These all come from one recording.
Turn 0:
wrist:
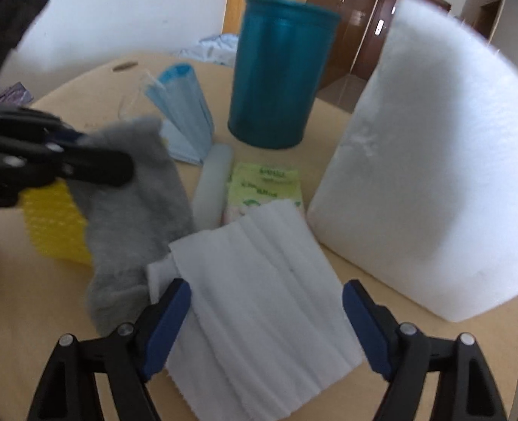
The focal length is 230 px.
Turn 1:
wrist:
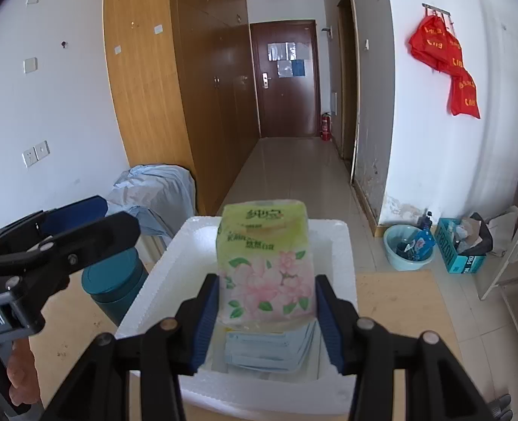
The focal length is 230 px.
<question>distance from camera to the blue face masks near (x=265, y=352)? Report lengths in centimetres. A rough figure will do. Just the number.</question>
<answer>19</answer>
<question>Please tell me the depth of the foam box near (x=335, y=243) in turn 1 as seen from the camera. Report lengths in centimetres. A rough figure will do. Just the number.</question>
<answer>20</answer>
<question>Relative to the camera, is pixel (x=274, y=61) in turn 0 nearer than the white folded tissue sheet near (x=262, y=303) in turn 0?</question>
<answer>nope</answer>
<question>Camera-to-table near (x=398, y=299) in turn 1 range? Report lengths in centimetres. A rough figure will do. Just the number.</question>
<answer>30</answer>
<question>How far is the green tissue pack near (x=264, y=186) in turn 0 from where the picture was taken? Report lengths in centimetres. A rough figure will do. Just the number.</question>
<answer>16</answer>
